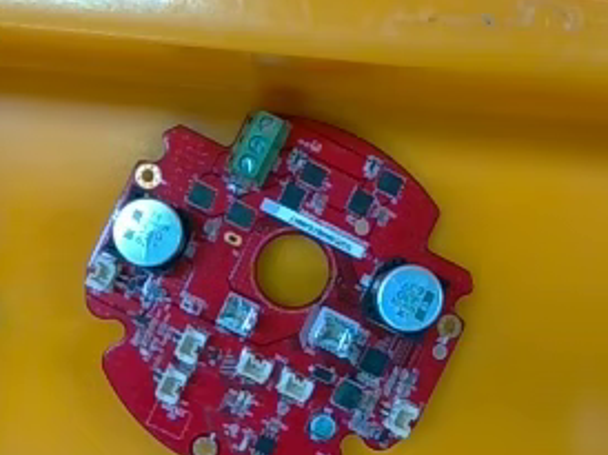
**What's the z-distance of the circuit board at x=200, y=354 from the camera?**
0.217 meters

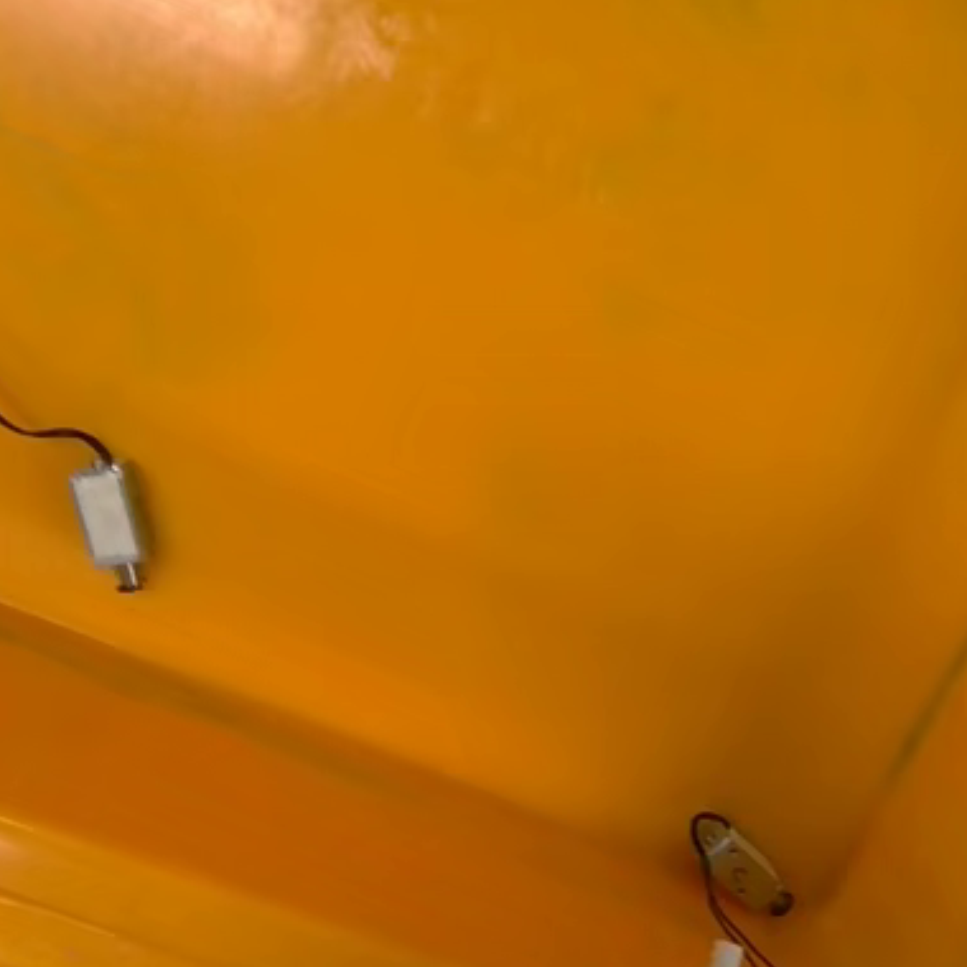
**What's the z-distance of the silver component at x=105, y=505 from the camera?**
0.207 meters

